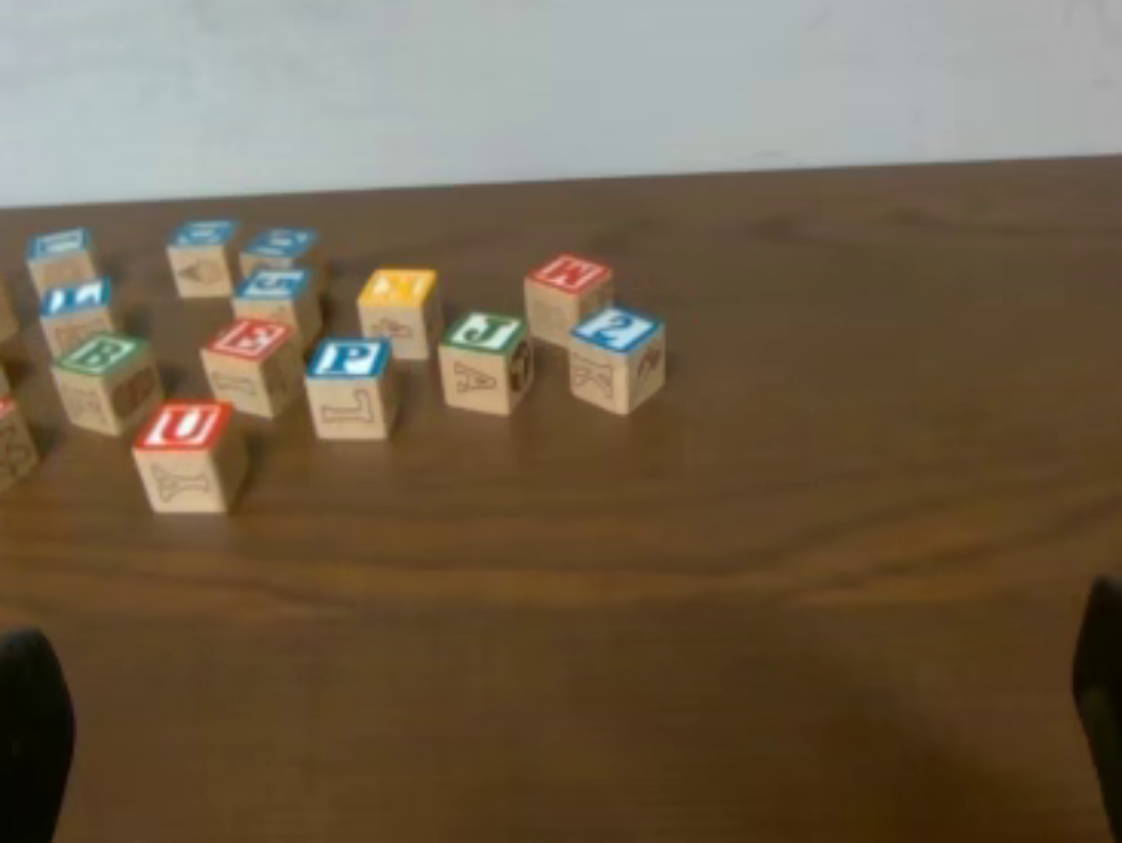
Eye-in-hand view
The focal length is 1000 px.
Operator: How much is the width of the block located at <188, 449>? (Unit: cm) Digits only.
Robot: 3.9
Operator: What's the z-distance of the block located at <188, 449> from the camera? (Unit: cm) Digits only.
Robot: 35.9
